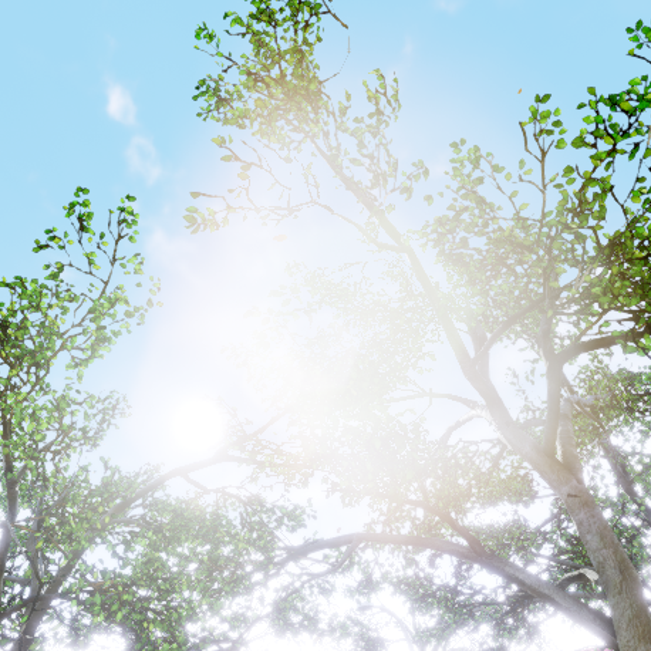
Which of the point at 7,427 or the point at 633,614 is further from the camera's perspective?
the point at 7,427

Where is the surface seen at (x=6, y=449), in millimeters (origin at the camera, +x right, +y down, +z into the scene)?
(-4139, 1624, 5453)

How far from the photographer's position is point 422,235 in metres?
6.28

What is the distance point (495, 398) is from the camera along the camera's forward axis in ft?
27.3

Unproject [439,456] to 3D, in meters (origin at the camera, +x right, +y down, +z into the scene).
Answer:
(2.49, 2.96, 10.02)

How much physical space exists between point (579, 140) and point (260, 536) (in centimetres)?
1014

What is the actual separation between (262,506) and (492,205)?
8.25m

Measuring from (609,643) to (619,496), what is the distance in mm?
6321

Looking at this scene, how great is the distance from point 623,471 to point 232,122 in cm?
1595

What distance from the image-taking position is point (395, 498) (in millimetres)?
5273

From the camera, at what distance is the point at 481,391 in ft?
27.7

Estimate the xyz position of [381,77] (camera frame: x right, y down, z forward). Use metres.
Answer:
(0.73, -3.34, 6.68)

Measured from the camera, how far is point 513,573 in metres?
6.51

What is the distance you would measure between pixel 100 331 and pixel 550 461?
7.27m

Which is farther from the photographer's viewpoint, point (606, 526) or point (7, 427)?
point (7, 427)

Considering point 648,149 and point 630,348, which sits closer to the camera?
point 648,149

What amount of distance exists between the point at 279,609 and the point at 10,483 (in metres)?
8.96

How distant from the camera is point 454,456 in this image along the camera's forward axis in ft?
33.4

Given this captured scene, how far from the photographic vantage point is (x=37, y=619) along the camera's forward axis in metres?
9.09

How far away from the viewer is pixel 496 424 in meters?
8.05

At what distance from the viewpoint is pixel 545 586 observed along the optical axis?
20.1 feet

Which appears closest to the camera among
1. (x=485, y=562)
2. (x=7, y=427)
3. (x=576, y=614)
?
(x=576, y=614)

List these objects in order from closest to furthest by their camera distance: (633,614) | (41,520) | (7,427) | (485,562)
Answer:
1. (633,614)
2. (485,562)
3. (7,427)
4. (41,520)
